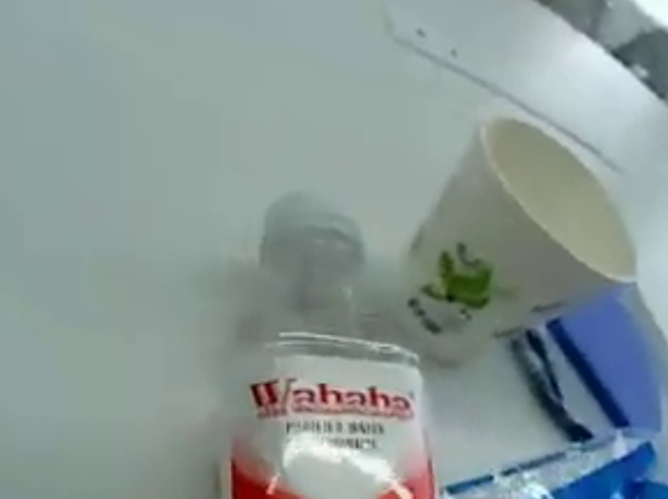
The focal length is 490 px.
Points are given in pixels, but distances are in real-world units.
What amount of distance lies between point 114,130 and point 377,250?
0.421 feet

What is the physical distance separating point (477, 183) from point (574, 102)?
18.34 inches

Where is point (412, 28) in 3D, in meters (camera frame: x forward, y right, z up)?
(0.408, 0.071, 0.200)

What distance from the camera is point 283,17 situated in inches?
12.70

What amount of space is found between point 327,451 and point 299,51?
0.263 metres

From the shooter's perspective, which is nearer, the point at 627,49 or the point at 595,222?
the point at 595,222

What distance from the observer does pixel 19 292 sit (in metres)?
0.139

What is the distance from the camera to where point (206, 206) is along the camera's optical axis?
7.57 inches

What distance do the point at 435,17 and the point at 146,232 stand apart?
0.411 meters

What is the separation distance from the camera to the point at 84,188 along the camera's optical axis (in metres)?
0.174

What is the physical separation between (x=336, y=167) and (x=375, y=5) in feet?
0.828

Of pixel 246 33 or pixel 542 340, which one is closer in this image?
pixel 542 340

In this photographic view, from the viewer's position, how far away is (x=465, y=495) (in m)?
0.158

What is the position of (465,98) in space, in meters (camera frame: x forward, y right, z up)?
(0.363, 0.102, 0.120)

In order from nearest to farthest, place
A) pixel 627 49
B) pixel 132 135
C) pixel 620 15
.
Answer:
1. pixel 132 135
2. pixel 627 49
3. pixel 620 15

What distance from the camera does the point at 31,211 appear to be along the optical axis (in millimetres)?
158

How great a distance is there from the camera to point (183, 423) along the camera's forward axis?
0.138 metres

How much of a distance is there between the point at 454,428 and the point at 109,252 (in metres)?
0.145

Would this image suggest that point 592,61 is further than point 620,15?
No

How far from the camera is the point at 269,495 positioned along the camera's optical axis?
0.092 metres

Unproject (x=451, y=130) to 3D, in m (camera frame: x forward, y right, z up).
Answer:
(0.316, 0.078, 0.081)

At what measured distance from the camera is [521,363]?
0.704ft

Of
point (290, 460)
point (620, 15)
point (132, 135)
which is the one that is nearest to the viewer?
point (290, 460)
